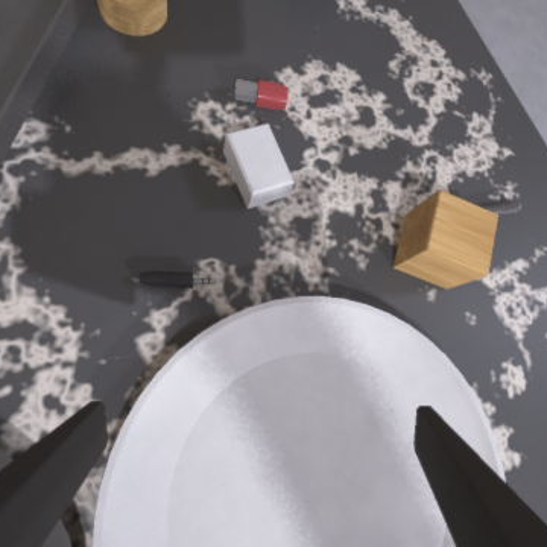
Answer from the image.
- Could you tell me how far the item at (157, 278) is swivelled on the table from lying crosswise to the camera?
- Approximately 0 degrees
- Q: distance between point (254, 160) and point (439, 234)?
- Approximately 12.1 centimetres
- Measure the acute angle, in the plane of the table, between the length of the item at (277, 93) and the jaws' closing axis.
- Approximately 1 degree
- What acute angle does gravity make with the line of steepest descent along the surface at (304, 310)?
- Approximately 61 degrees
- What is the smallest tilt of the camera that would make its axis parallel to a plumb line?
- Approximately 18 degrees
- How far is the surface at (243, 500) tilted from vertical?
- Approximately 90 degrees
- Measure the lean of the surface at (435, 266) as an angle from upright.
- Approximately 0 degrees
